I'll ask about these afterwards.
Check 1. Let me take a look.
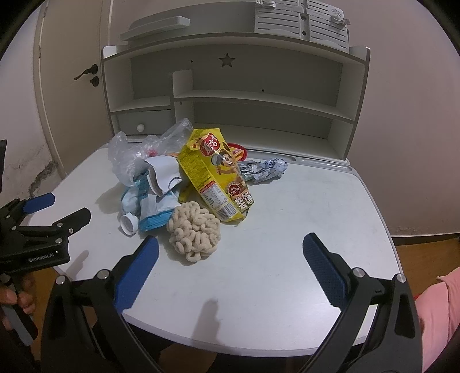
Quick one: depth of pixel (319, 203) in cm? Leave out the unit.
29.2
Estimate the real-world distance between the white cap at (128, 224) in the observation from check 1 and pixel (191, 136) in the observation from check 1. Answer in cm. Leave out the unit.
16.8
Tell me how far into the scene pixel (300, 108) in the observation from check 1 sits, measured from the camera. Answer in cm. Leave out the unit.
36.7
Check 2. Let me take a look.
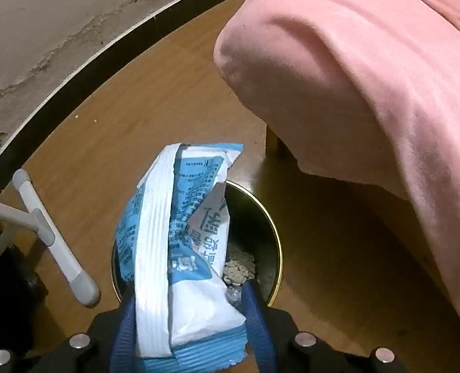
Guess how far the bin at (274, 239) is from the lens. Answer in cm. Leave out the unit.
36.1
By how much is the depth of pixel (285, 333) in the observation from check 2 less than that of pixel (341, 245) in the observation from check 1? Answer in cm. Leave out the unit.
14.3
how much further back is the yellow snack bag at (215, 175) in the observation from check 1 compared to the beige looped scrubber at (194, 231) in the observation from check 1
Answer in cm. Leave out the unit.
5.0
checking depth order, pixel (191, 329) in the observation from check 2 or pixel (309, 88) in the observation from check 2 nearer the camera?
pixel (191, 329) in the observation from check 2
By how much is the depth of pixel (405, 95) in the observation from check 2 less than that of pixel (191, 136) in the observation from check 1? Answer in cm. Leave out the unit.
9.0
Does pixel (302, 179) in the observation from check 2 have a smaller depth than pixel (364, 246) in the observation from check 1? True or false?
False
